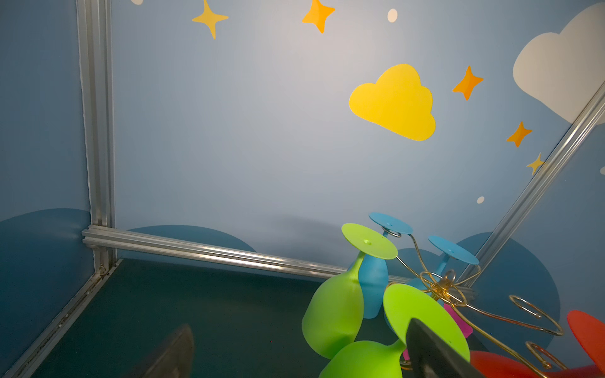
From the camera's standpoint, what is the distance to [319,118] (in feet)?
1.60

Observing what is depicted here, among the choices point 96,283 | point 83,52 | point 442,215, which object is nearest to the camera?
point 83,52

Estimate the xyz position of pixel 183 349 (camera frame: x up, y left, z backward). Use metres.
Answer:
(-0.050, 0.044, -0.082)

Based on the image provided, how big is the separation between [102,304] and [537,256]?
117.7 centimetres

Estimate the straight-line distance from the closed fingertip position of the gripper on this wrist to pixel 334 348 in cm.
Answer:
24.2

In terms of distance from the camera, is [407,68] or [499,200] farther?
[499,200]

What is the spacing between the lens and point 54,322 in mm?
387

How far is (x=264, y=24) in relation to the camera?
0.40 m

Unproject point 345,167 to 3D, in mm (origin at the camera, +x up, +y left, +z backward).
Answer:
(102, -123, -552)

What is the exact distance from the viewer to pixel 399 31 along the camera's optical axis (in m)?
0.44

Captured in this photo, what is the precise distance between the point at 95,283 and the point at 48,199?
197 mm

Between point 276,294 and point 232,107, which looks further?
point 276,294

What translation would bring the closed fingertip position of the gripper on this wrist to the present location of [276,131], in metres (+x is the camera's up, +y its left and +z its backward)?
(0.217, 0.048, -0.387)

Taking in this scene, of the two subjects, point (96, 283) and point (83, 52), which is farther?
point (96, 283)

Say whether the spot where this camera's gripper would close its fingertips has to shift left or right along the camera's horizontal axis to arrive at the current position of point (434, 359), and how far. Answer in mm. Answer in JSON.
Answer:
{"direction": "right", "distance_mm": 48}

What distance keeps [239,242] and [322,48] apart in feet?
1.55

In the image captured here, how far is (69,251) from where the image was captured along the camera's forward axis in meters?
0.42

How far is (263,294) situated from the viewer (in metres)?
0.58

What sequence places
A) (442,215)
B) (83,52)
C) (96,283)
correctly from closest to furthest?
(83,52)
(96,283)
(442,215)

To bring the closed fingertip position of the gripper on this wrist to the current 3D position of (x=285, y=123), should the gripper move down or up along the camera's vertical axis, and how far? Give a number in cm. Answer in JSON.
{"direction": "up", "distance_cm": 23.3}

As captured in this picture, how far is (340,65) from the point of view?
448mm

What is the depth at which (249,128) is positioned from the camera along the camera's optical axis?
1.535ft

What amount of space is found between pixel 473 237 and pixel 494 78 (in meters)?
0.48

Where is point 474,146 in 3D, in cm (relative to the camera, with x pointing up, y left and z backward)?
(16.7, -49.5, -59.6)

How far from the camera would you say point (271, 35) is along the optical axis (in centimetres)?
40.5

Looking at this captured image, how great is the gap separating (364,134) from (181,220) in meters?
0.50

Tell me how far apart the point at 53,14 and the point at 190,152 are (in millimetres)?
249
